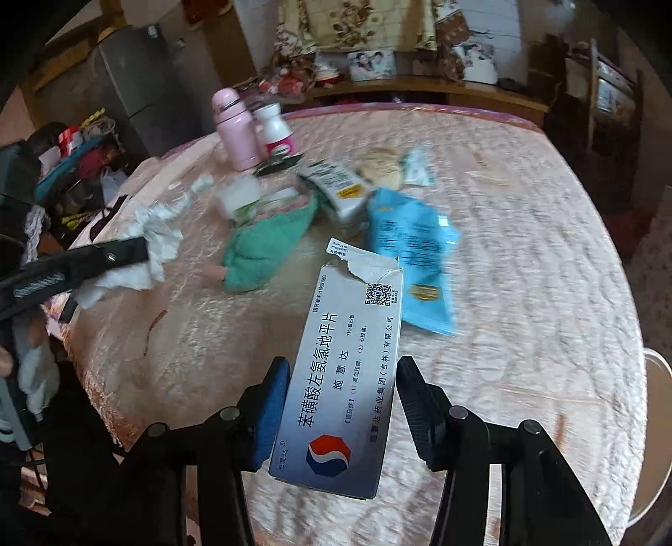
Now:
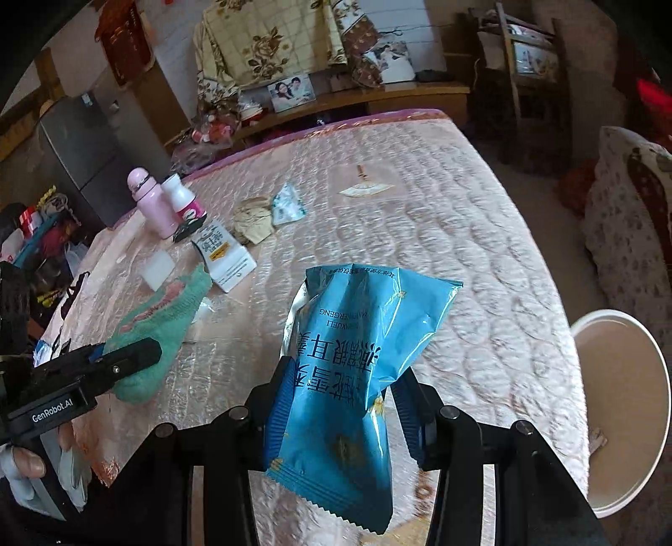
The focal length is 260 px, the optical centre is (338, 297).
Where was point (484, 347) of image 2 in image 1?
[599, 351]
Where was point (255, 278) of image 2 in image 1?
hidden
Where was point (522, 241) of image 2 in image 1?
[619, 270]
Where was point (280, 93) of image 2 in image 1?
[360, 63]
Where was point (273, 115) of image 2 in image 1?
[349, 83]
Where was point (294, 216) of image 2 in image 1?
[425, 180]
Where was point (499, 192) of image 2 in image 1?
[599, 221]
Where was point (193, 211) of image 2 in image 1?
[287, 147]
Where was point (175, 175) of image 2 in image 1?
[273, 106]
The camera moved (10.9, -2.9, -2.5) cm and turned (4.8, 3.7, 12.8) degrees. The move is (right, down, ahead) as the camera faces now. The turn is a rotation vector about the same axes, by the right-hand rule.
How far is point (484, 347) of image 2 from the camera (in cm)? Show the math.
In image 1: (599, 351)
Lens distortion: too large to triangulate
Estimated depth ≈ 16.5 cm
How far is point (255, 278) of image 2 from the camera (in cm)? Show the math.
In image 1: hidden, so can't triangulate
Estimated depth ≈ 27.8 cm
